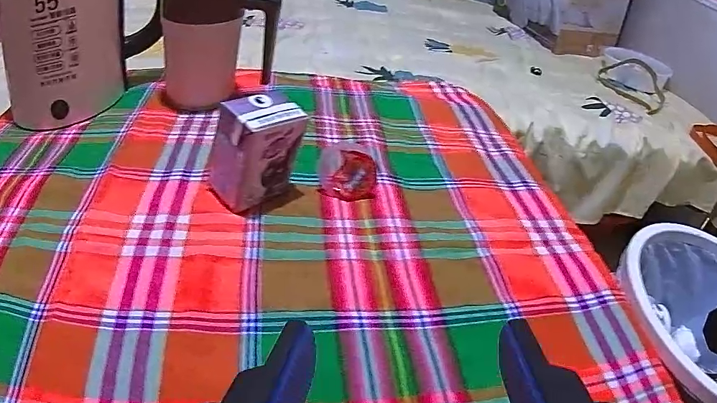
Relative to the camera, the purple carton sits at a depth of 27.3 centimeters.
The longest measurement of the purple carton is around 8.7 centimeters.
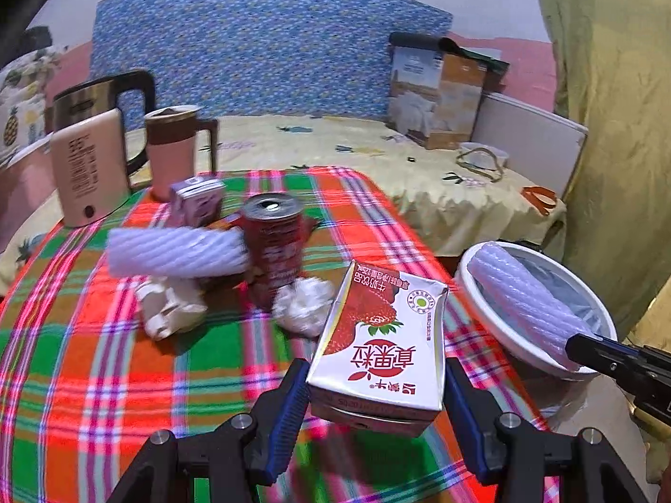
Relative to the camera, the mug sits at a depth of 30.3 centimeters.
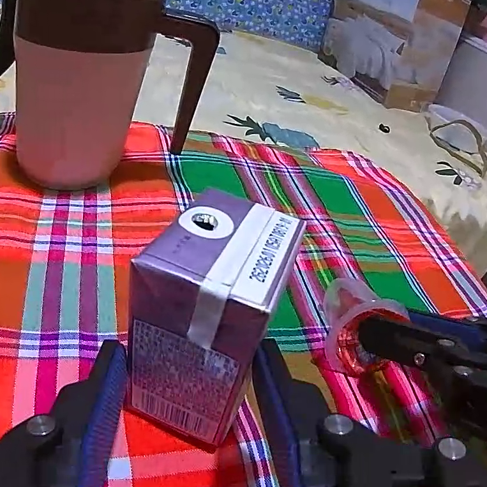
Relative to the camera, the lidded mug sits at a depth of 17.7 centimeters.
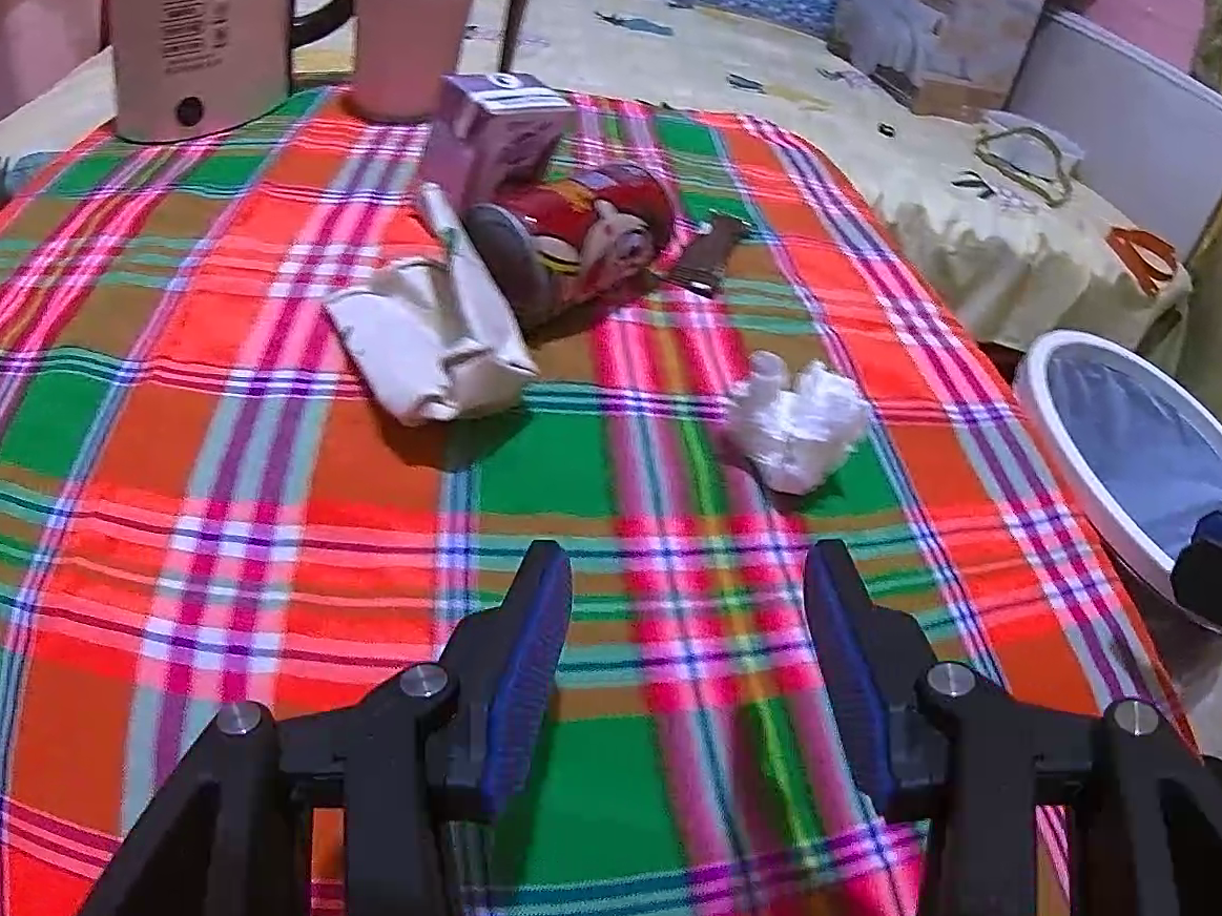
Relative to the camera, the crumpled white tissue wad sits at a depth of 20.6 centimeters.
